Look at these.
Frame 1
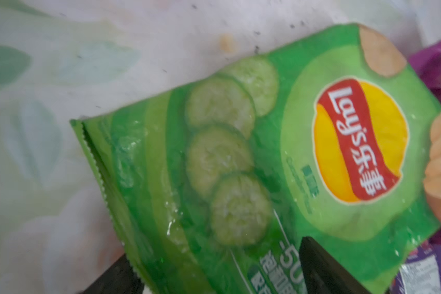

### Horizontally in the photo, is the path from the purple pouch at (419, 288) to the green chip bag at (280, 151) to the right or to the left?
left

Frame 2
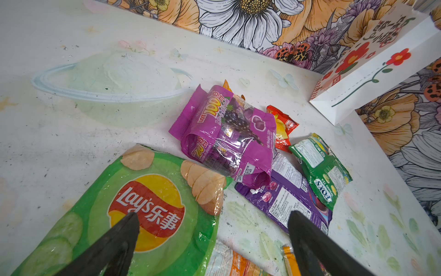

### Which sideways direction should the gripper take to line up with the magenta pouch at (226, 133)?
right

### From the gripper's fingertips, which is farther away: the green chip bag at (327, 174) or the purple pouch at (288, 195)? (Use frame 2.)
green chip bag

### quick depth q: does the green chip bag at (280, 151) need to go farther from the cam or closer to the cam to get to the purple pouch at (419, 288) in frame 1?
farther

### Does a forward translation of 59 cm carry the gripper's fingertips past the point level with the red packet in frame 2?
Yes.

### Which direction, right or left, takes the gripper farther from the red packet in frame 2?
left

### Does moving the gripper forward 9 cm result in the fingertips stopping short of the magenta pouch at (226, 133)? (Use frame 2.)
Yes.

